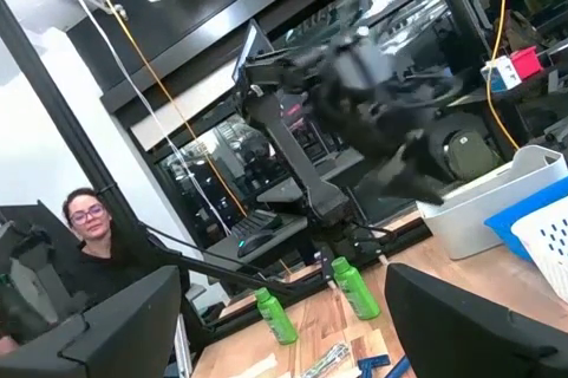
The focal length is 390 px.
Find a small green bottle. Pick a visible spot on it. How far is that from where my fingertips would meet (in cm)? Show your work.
Where the fingertips would meet: at (291, 278), depth ≈ 10.9 cm
Small green bottle: at (267, 305), depth ≈ 61.6 cm
Ahead = object depth - fingertip depth = 61.6 - 10.9 = 50.7 cm
Right of the fingertips ≈ 1.0 cm
Down from the fingertips ≈ 12.9 cm
Total distance = √(ahead² + right² + down²) = √(50.7² + 1.0² + 12.9²) = 52.3 cm
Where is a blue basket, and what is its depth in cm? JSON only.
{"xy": [496, 222], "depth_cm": 50.3}
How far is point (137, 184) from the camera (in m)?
3.559
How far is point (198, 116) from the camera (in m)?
3.579
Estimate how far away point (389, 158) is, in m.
0.472
